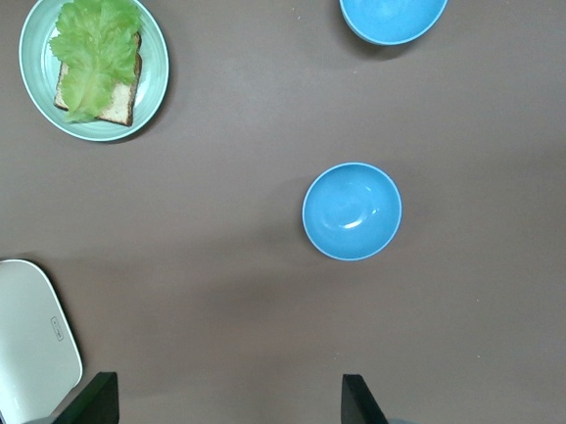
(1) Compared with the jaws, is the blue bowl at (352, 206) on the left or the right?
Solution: For the blue bowl at (352, 206), it's right.
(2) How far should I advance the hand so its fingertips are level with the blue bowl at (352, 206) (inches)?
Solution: Something like 15.5 inches.
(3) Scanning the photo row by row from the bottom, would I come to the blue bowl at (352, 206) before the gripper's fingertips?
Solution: No.
